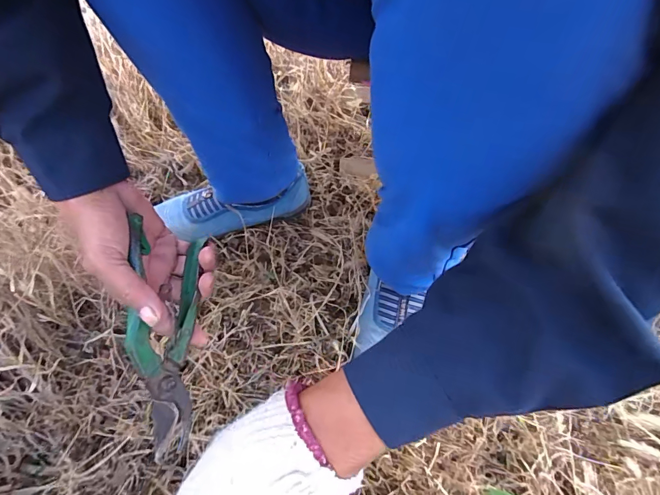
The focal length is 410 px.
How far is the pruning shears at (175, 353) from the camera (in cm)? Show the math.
Edges: (130, 214), (161, 461)
Physical size across the line of sight ≈ 21.4 cm
Apparent size = sqrt((161 - 130)^2 + (461 - 214)^2) = 249 px
Depth = focal length * physical size / apparent size = 410 * 21.4 / 249 = 35.2 cm
